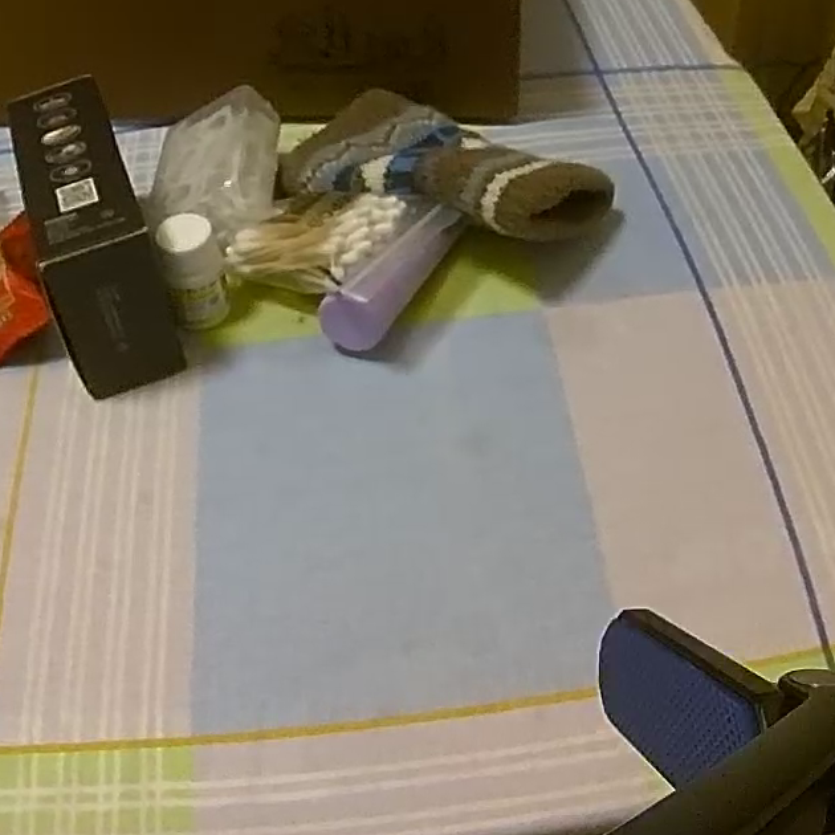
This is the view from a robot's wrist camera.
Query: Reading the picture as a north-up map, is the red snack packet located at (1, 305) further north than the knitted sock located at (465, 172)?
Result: no
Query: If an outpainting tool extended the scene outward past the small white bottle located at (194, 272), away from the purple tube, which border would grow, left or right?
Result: left
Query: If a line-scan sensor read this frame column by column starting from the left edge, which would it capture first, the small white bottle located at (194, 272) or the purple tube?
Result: the small white bottle
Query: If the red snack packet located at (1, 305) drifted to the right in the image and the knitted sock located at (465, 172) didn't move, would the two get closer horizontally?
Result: yes
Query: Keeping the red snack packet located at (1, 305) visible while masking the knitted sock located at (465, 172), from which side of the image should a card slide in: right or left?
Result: right
